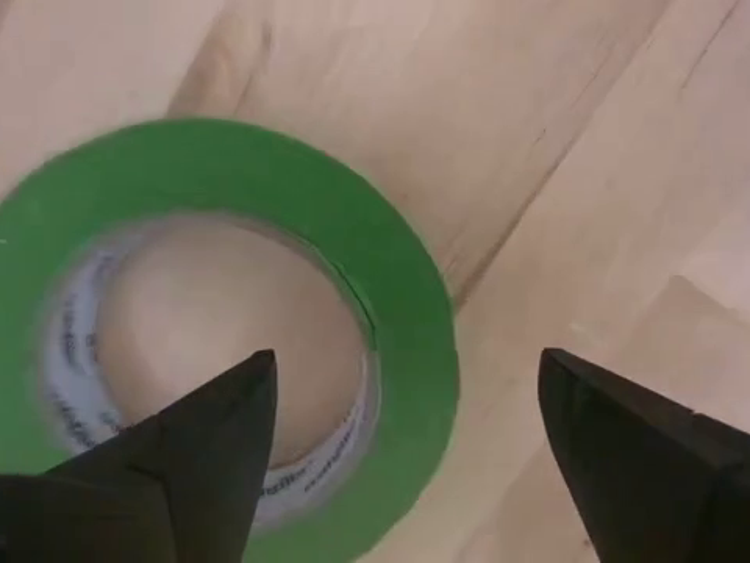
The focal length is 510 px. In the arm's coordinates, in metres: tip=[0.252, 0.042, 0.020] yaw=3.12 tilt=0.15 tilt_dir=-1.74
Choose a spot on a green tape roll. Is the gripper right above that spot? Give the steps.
Green tape roll: at (161, 169)
Where the gripper would land: (409, 357)
Offset right in the picture ≈ -0.053 m
Offset up in the picture ≈ 0.043 m
Picture right, in the arm's axes = (cos(yaw), sin(yaw)) = (cos(3.12), sin(3.12)) = (-1.000, 0.022)
Picture up, in the arm's axes = (-sin(yaw), cos(yaw)) = (-0.022, -1.000)
Move = offset right * picture right + offset up * picture up = -0.053 * (-1.000, 0.022) + 0.043 * (-0.022, -1.000) = (0.052, -0.044) m
Goal = tip + move = (0.252, 0.042) + (0.052, -0.044) = (0.304, -0.002) m
Distance to move = sqrt(0.052^2 + (-0.044)^2) = 0.068 m
Lined up (within 0.02 m)? 0.068 >= 0.02, so no
